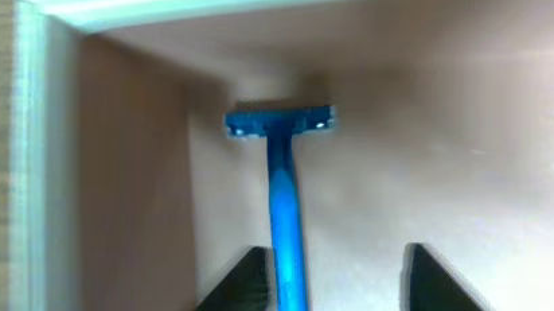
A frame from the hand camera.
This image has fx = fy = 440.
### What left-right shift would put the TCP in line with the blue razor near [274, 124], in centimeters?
In the left-right direction, the blue razor near [274, 124] is displaced from the claw by 2.0 centimeters to the left.

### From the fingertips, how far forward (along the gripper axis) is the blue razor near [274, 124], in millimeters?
The remaining forward travel before the fingers are even with the blue razor near [274, 124] is 78 millimeters.

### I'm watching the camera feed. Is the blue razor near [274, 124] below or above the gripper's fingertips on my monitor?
In the 2D image, the blue razor near [274, 124] is above the gripper's fingertips.

